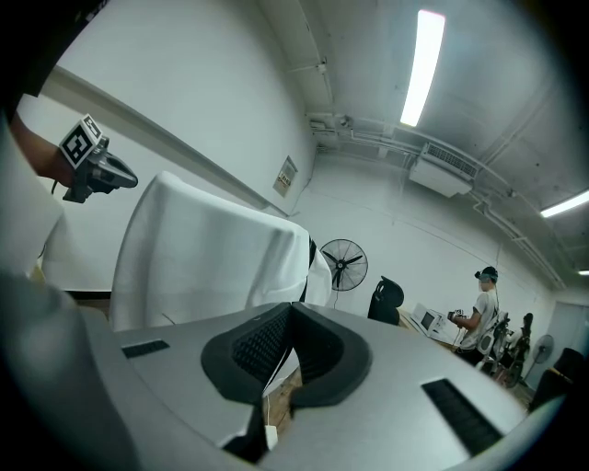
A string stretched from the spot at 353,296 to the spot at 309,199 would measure 6.5 feet.
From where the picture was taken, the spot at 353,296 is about 7.2 feet away.
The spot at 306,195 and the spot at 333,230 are 2.9 feet apart.
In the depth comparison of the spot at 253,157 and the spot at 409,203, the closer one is the spot at 253,157.
